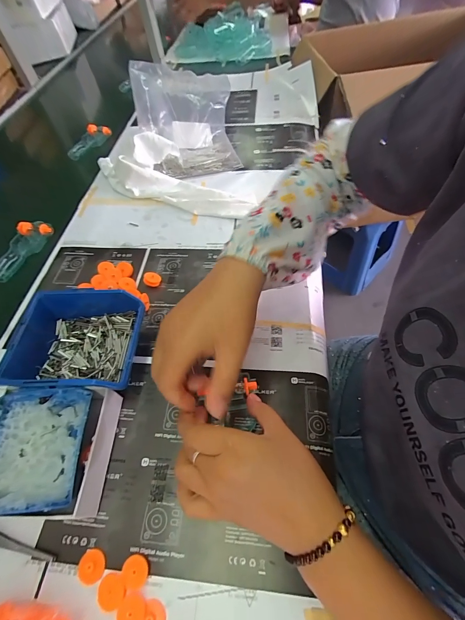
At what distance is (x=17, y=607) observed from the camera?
8.68 inches

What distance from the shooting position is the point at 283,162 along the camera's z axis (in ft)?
1.814

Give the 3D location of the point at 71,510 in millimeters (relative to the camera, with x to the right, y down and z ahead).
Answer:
(-129, 161, 234)

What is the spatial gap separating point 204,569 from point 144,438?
4.74 inches

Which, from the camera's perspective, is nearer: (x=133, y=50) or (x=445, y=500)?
(x=445, y=500)

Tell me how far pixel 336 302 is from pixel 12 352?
114.5cm

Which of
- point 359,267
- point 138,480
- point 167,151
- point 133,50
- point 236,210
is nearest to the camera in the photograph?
point 138,480

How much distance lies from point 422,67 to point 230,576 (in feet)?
3.055

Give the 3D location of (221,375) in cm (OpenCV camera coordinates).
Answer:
(-0.9, 5.3, 23.3)

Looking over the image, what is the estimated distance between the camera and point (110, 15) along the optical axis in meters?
1.594

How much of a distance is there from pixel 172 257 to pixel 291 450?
31.4 cm

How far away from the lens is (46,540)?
0.831 ft

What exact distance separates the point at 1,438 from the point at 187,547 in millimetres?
193

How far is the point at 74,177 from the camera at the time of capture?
104.9 cm

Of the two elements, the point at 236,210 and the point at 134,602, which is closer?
the point at 134,602

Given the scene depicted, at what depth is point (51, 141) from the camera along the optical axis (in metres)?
1.010

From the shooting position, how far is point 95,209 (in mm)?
515

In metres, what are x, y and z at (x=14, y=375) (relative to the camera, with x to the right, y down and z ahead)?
(-0.221, 0.067, 0.295)

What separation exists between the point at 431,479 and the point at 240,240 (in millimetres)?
219

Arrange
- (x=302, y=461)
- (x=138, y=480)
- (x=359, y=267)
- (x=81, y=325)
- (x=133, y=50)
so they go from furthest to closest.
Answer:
1. (x=133, y=50)
2. (x=359, y=267)
3. (x=81, y=325)
4. (x=138, y=480)
5. (x=302, y=461)

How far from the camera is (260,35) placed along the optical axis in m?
0.881

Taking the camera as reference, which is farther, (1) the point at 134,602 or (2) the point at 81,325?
(2) the point at 81,325

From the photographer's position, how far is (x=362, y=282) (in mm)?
1215
